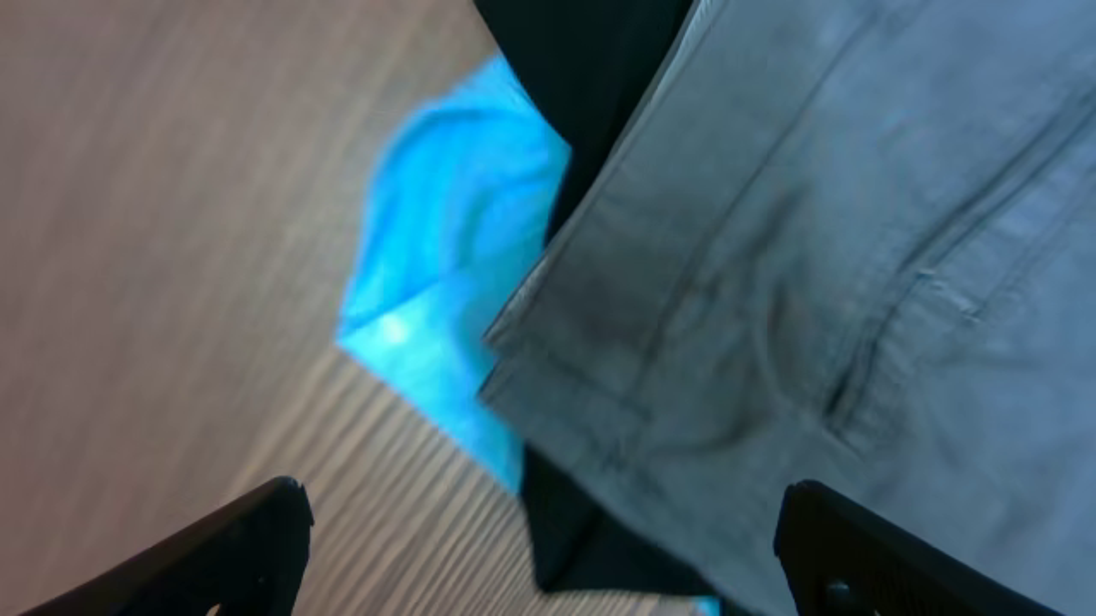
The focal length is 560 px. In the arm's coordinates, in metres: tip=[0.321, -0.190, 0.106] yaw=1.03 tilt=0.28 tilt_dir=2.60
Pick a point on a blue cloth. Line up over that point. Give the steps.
Blue cloth: pixel (449, 240)
Where the gripper would land: (544, 363)
Error right in the image ≈ -0.035 m
Error up in the image ≈ 0.042 m
Image right, in the arm's axes = (cos(yaw), sin(yaw)) = (cos(1.03), sin(1.03)) = (0.515, 0.857)
Image up, in the arm's axes = (-sin(yaw), cos(yaw)) = (-0.857, 0.515)
Move = error right · image right + error up · image up = -0.035 · (0.515, 0.857) + 0.042 · (-0.857, 0.515) = (-0.054, -0.008) m
New position = tip + move = (0.321, -0.190) + (-0.054, -0.008) = (0.267, -0.198) m
Length of the move = √((-0.054)² + (-0.008)²) = 0.055 m
Lined up already (within 0.02 m)? 0.055 ≥ 0.02, so no
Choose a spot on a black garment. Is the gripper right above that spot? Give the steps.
Black garment: pixel (589, 69)
Where the gripper would land: (544, 363)
Error right in the image ≈ 0.014 m
Error up in the image ≈ 0.099 m
Image right, in the arm's axes = (cos(yaw), sin(yaw)) = (cos(1.03), sin(1.03)) = (0.515, 0.857)
Image up, in the arm's axes = (-sin(yaw), cos(yaw)) = (-0.857, 0.515)
Move = error right · image right + error up · image up = 0.014 · (0.515, 0.857) + 0.099 · (-0.857, 0.515) = (-0.078, 0.063) m
New position = tip + move = (0.321, -0.190) + (-0.078, 0.063) = (0.243, -0.127) m
Length of the move = √((-0.078)² + 0.063²) = 0.100 m
Lined up (within 0.02 m)? 0.100 ≥ 0.02, so no
